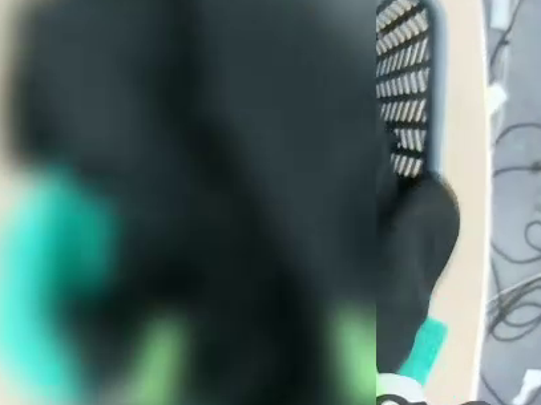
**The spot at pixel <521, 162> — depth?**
129cm

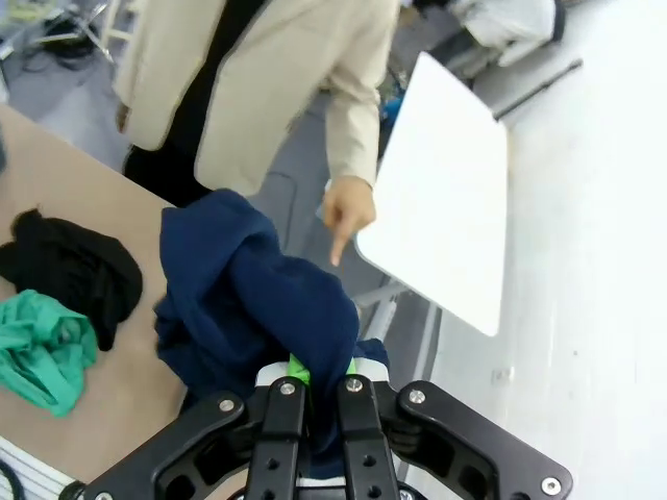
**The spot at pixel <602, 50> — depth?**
183cm

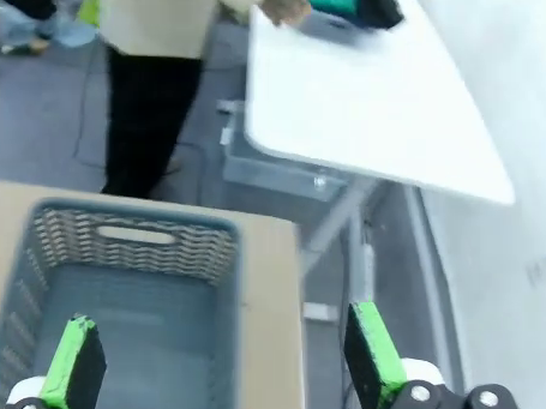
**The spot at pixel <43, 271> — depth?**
44cm

